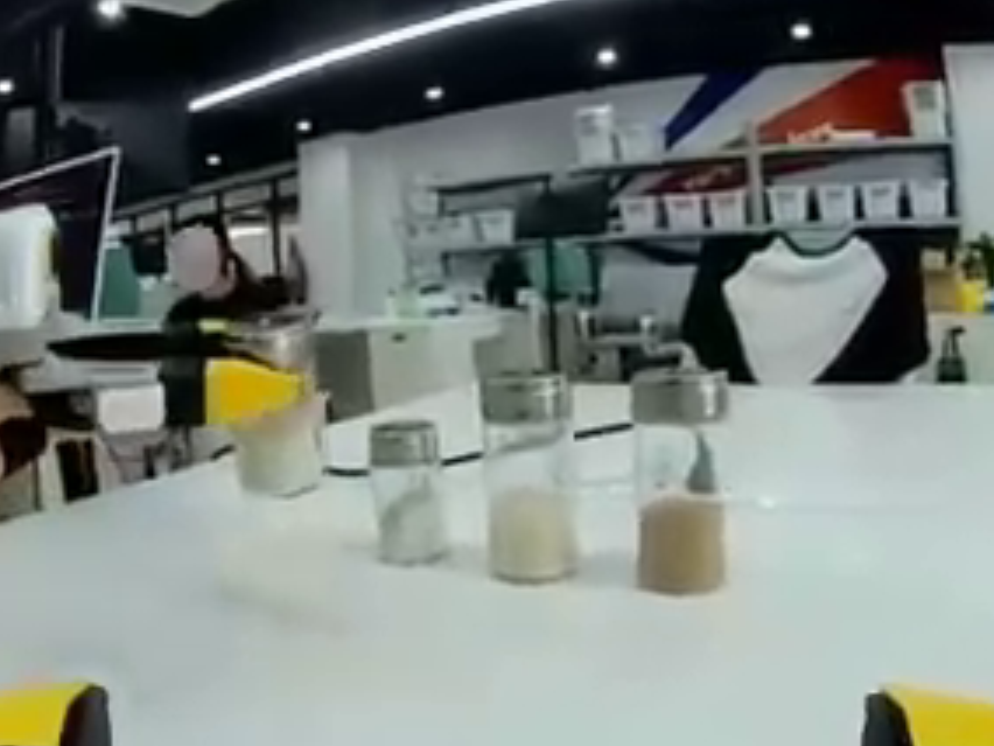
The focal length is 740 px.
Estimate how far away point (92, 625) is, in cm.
37.2
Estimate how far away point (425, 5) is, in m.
4.36
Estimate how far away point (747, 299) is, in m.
1.27
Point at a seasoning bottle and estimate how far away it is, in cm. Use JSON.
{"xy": [530, 404], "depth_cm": 41.3}
